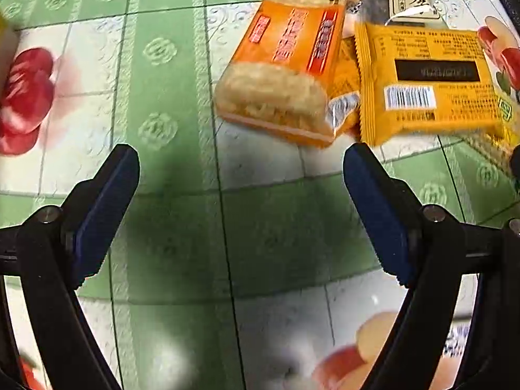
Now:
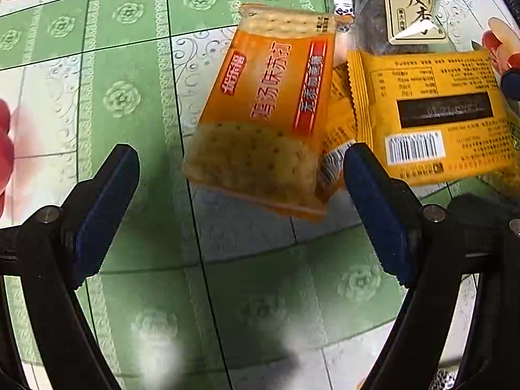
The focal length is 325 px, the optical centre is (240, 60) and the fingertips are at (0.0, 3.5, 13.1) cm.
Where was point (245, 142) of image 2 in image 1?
[266, 80]
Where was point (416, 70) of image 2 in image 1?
[412, 38]
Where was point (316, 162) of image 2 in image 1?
[325, 98]
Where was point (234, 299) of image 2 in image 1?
[246, 226]
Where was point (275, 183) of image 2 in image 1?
[290, 112]
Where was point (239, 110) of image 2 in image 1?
[263, 56]
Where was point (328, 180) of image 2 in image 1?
[335, 122]
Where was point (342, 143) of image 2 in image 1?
[347, 93]
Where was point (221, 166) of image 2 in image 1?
[245, 98]
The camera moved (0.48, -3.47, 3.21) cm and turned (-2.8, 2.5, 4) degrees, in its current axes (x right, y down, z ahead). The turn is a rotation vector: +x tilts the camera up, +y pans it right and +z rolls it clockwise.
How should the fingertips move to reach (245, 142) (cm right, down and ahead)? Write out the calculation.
Match in image 1: (266, 80)
Lens distortion: small
Corrected for the turn = (266, 80) rotated by (2.8, -2.5, -4) degrees = (253, 63)
Disparity in y = 63 - 142 = -79 px
Pixels from centre = 63 - 60 = 3 px
Depth = (focal length * move down - pixels from centre * move ahead) / disparity = (325 * (-3.47) - 3 * 3.21) / (-79) = (-1127.75 - 9.63) / (-79) = -1137.38 / (-79) = 14.4 cm
Right of the camera = (x - centre x) * depth / focal length = (245 - 240) * 14.4 / 325 = 0.2 cm
Down from the camera = (y - centre y) * depth / focal length = (142 - 60) * 14.4 / 325 = 3.6 cm
From the fingertips = (right, down, depth) - fingertips = (0.2, 3.6, 14.4) - (0.0, 3.5, 13.1) = (0.2, 0.1, 1.3) cm
Is that point where the fingertips would close? maybe
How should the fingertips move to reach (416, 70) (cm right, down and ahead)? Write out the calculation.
Match in image 1: (412, 38)
Lens distortion: too large to triangulate
Estimated depth ~ 15.2 cm
Right of the camera ~ 9.2 cm
Down from the camera ~ 0.5 cm
From the fingertips = (right, down, depth) - fingertips = (9.2, 0.5, 15.2) - (0.0, 3.5, 13.1) = (9.2, -3.0, 2.1) cm
Is that point where the fingertips would close? no
